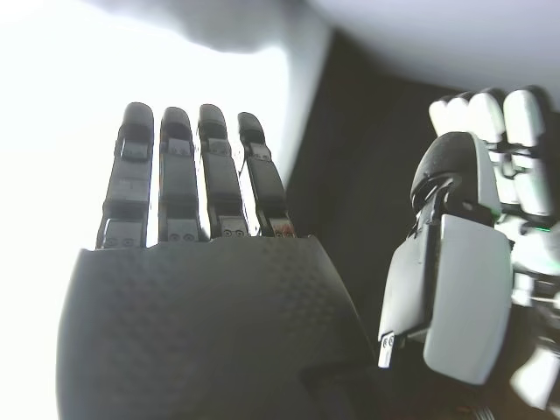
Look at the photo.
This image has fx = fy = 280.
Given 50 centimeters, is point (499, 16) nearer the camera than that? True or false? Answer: true
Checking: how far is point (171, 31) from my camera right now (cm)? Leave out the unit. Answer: 27
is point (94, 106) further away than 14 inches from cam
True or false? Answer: false
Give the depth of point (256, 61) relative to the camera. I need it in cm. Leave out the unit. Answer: 35
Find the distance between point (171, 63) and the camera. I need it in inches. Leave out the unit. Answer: 11
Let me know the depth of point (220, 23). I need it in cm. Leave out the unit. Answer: 30
